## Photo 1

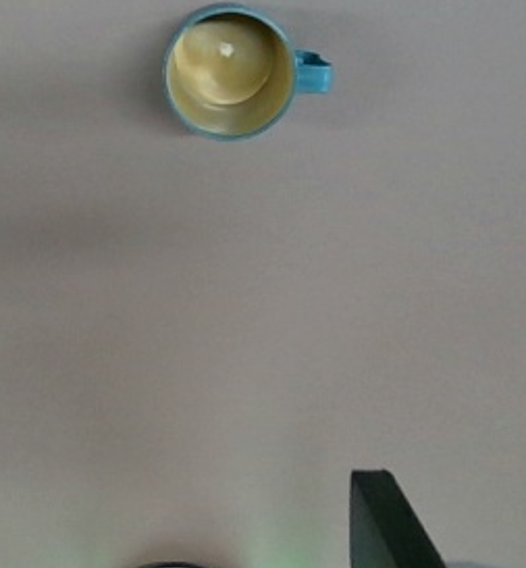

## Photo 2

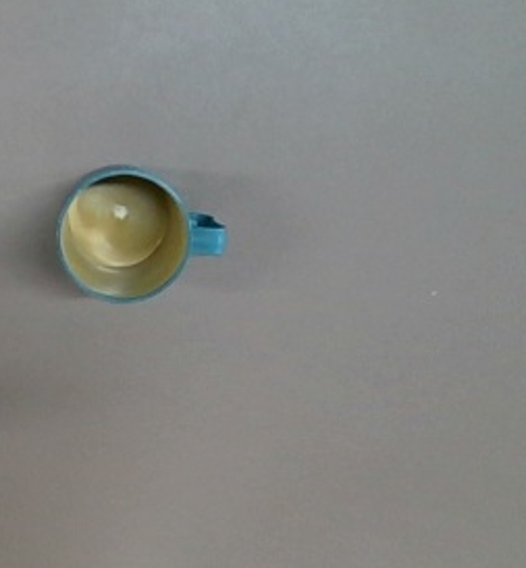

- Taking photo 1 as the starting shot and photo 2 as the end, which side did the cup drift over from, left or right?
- right
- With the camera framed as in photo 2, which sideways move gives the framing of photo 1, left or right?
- left
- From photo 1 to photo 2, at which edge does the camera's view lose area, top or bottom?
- bottom
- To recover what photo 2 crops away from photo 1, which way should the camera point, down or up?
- down
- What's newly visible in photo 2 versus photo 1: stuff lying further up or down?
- up
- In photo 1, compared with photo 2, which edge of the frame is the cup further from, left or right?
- left
